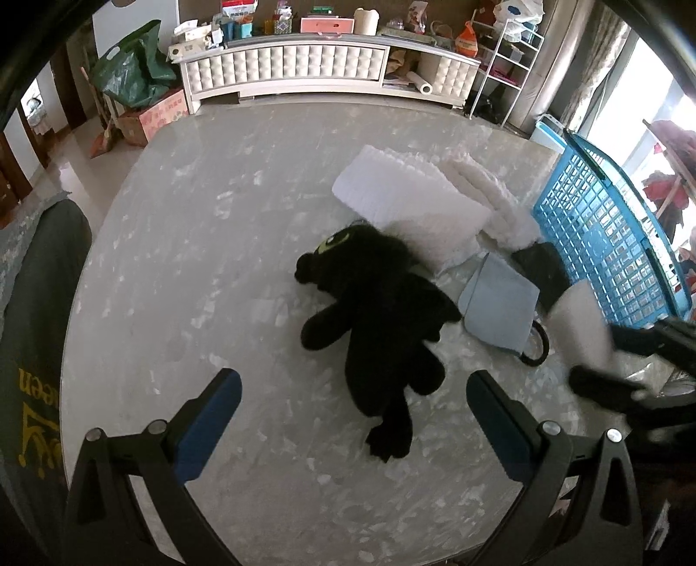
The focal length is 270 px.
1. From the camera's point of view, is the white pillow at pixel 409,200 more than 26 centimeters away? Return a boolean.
False
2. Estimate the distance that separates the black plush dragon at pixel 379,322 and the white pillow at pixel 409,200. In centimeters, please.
11.5 centimeters
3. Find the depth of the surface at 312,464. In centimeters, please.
14.6 centimeters
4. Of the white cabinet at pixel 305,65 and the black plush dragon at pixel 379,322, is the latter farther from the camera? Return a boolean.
False
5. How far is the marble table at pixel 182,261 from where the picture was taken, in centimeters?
19.8 centimeters
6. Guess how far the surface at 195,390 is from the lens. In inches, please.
6.1 inches
